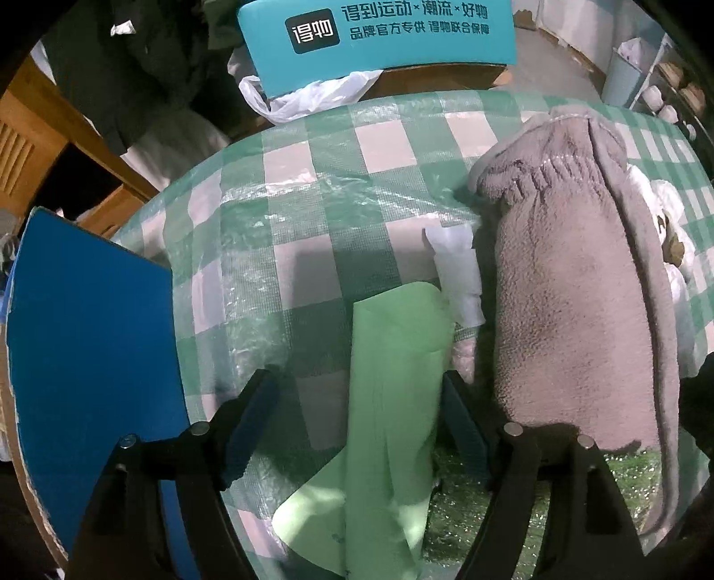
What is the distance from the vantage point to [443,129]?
0.455ft

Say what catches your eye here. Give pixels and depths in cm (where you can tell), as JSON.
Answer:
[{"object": "blue board", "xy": [89, 357]}, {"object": "white sock", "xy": [459, 277], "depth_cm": 12.2}, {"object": "grey fleece mitten", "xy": [580, 290], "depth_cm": 6.8}, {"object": "checked table", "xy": [312, 178], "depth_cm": 14.1}, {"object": "light green cloth", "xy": [393, 357], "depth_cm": 11.6}]

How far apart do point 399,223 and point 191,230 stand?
0.13 m

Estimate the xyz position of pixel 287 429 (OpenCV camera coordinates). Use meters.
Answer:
(-0.032, 0.060, 0.115)

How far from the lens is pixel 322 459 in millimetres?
111

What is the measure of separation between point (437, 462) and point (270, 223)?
0.14 m

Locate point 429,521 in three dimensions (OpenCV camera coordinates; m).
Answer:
(0.037, 0.110, 0.100)

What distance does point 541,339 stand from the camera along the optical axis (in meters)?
0.08

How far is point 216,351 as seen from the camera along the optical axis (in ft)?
0.41

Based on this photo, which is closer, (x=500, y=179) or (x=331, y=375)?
(x=500, y=179)

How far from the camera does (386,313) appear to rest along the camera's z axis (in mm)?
123

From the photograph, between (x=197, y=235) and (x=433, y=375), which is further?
(x=197, y=235)

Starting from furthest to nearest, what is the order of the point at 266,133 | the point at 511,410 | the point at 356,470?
the point at 266,133
the point at 356,470
the point at 511,410

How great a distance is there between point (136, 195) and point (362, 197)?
2.201 ft

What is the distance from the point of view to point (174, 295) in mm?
146

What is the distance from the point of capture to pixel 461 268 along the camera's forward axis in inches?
4.80

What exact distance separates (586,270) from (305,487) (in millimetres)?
147

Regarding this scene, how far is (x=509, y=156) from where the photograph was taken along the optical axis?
87 millimetres
